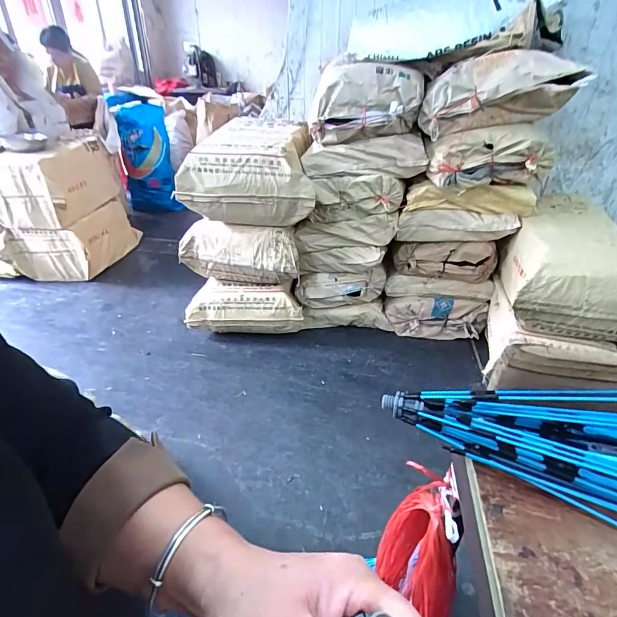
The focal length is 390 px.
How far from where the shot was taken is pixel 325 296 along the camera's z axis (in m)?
1.839

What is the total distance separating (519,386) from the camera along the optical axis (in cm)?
34.7

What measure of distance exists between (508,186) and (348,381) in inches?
38.58

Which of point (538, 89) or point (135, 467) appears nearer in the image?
point (135, 467)

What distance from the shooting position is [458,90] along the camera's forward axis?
1.342 metres

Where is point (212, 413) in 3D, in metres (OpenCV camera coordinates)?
(-0.366, 0.400, 1.498)

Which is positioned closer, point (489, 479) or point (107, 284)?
point (489, 479)

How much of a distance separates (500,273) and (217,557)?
1.798 m

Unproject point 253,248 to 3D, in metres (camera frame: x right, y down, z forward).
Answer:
(-0.233, -0.255, 1.670)

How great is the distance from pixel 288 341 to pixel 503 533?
63.84 inches

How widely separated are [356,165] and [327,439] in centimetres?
104.2

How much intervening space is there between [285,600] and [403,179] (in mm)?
1597

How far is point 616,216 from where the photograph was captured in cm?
193.1

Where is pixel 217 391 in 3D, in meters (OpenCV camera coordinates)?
(-0.360, 0.328, 1.556)

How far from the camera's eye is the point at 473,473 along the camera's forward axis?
333 mm

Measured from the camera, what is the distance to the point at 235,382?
161.3 centimetres

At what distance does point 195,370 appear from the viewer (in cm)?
170.5

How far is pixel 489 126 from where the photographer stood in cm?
140.9

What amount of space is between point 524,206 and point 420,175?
1.362ft

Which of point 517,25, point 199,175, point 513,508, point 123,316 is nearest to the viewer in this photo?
point 513,508

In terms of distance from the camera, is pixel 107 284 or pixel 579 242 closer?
pixel 579 242

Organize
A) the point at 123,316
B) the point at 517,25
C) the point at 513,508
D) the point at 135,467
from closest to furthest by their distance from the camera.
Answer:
1. the point at 135,467
2. the point at 513,508
3. the point at 517,25
4. the point at 123,316

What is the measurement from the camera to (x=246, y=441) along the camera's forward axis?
1.403 metres
